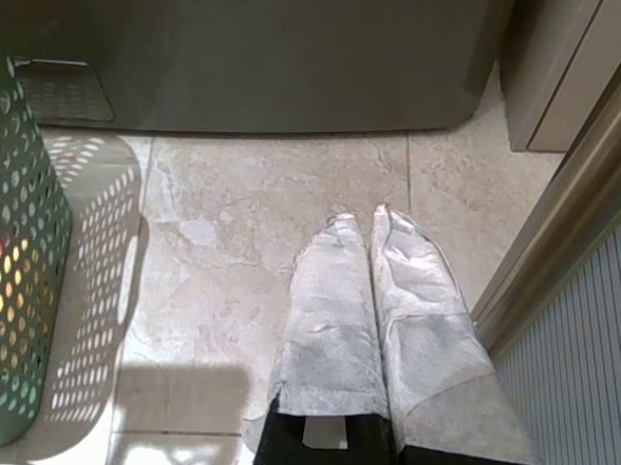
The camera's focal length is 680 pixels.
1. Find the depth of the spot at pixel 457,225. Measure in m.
0.811 m
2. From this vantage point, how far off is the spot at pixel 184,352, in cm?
74.8 cm
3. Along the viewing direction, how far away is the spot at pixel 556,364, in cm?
44.7 cm
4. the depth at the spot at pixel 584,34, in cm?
67.8 cm
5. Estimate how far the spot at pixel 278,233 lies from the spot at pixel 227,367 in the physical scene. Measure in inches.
6.7 in
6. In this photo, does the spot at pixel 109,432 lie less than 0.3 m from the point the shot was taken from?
No
